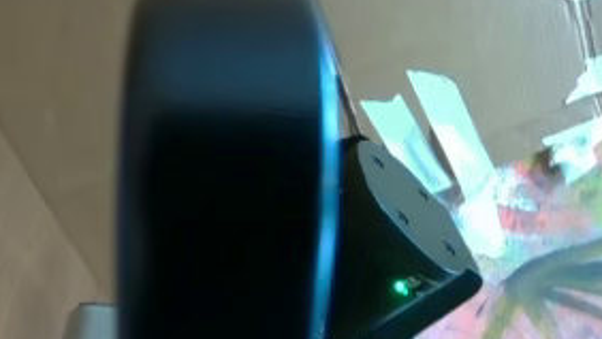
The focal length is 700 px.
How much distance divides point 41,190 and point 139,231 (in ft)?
3.102

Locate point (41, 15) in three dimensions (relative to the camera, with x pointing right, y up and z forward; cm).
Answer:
(-32.3, 19.3, 83.8)

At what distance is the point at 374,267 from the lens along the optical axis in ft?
0.770

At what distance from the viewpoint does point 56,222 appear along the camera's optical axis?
0.946m

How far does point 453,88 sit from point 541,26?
125mm

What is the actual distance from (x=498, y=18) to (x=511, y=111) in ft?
0.432

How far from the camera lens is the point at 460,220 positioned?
106.6cm

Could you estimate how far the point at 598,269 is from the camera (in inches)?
45.04

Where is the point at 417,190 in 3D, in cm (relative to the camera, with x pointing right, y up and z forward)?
(4.1, -0.8, 27.1)

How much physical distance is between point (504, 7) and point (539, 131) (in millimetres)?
185

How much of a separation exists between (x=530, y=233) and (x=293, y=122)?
1.106 meters

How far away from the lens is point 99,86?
0.883 m

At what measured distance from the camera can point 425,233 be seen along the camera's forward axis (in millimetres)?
245

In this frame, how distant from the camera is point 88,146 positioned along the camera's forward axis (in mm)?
911

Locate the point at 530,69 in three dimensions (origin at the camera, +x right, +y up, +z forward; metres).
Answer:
(0.289, 0.127, 0.984)

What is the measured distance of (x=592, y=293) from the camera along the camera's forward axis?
3.816ft

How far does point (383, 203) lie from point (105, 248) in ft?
2.683

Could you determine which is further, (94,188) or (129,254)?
(94,188)

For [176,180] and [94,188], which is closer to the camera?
[176,180]

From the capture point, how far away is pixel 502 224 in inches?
42.66
